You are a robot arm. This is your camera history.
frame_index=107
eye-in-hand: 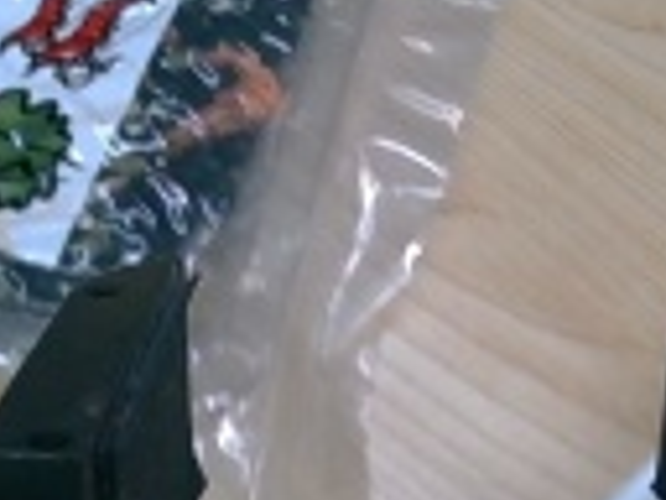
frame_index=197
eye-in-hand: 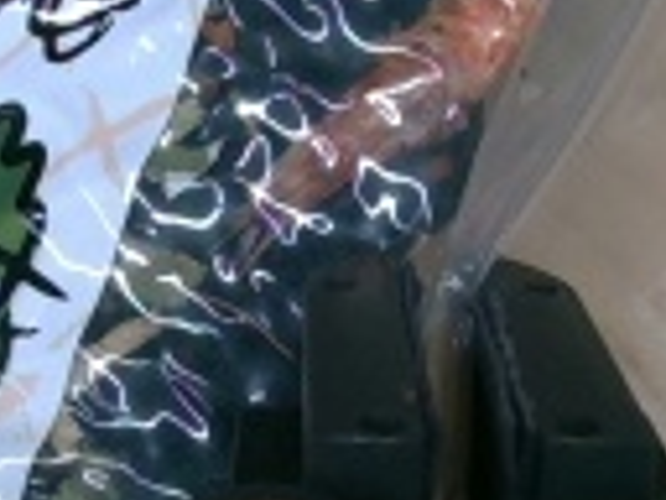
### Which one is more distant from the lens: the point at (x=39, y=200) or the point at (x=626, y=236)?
The point at (x=626, y=236)

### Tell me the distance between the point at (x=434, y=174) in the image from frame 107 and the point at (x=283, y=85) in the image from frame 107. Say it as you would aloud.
Forty-seven millimetres

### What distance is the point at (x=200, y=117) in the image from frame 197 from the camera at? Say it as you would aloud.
One hundred twenty-four millimetres

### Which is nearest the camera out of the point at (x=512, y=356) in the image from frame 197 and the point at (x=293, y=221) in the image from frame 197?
The point at (x=512, y=356) in the image from frame 197

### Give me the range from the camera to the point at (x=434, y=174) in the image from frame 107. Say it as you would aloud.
Two hundred ninety-four millimetres

